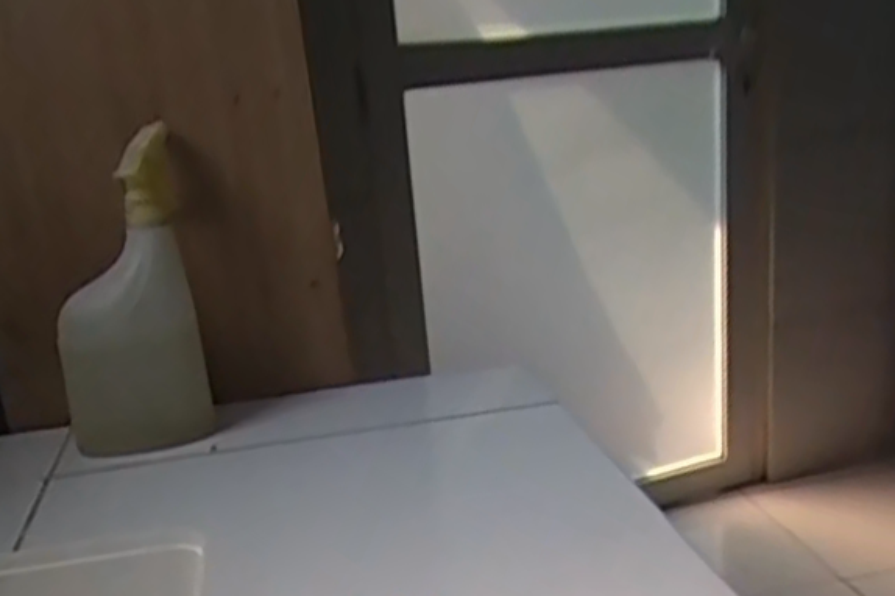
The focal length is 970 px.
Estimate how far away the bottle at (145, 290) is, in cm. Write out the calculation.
Opposite edges: (141, 128), (194, 441)
Real span ≈ 25.0 cm
Apparent span = √((194 − 141)² + (441 − 128)²) = 317 px
Distance from the camera = focal length × real span ÷ apparent span = 970 × 25.0 ÷ 317 = 76.5 cm
